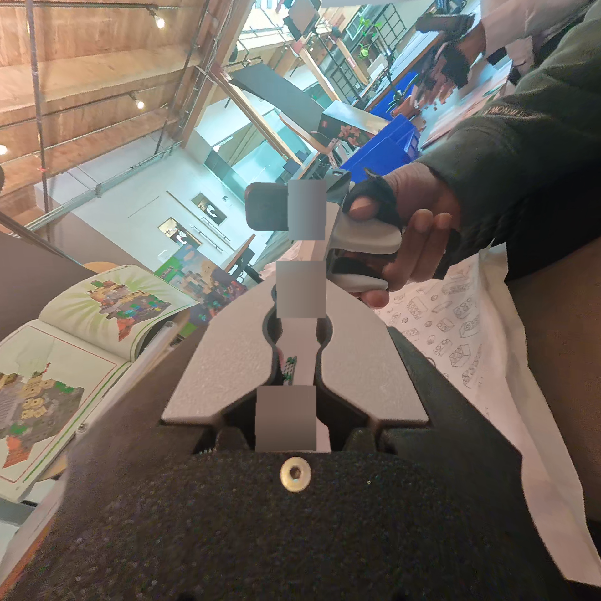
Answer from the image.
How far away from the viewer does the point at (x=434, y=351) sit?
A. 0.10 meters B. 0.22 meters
B
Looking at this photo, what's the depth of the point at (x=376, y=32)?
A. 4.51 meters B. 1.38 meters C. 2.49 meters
A
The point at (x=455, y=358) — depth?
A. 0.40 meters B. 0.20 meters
B
